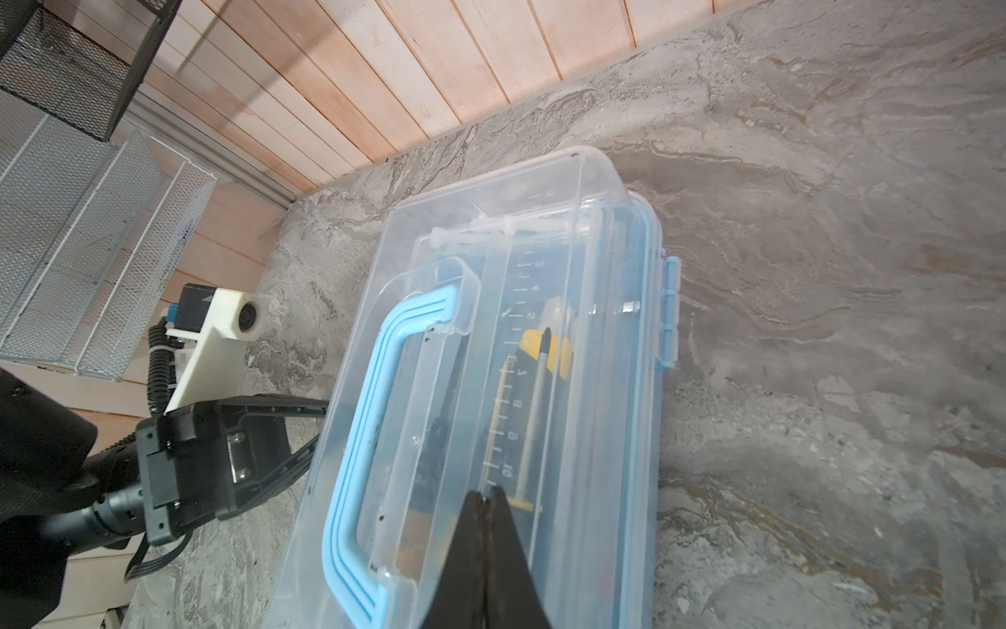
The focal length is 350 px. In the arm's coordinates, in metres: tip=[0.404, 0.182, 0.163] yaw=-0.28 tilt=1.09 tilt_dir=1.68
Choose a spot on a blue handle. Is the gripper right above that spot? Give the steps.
Blue handle: at (361, 595)
Spot straight below the gripper: (627, 509)
Gap right in the image ≈ -0.067 m
Gap up in the image ≈ -0.025 m
Image right, in the arm's axes = (cos(yaw), sin(yaw)) = (cos(-0.28), sin(-0.28)) = (0.961, -0.276)
Image up, in the arm's axes = (-sin(yaw), cos(yaw)) = (0.276, 0.961)
Move = gap right × image right + gap up × image up = -0.067 × (0.961, -0.276) + (-0.025) × (0.276, 0.961) = (-0.071, -0.006) m
Goal = tip + move = (0.404, 0.182) + (-0.071, -0.006) = (0.333, 0.176) m
Distance to move = √((-0.071)² + (-0.006)²) = 0.071 m
Lined up (within 0.02 m)? 0.071 ≥ 0.02, so no
